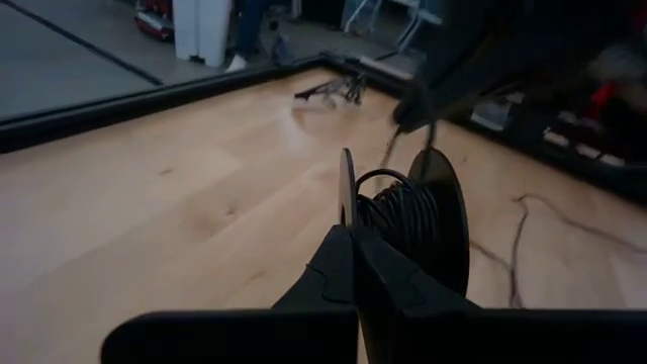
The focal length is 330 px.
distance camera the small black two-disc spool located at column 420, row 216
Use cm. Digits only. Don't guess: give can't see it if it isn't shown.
13.7
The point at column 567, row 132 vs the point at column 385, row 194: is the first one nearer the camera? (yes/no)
No.
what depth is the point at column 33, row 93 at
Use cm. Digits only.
169.4
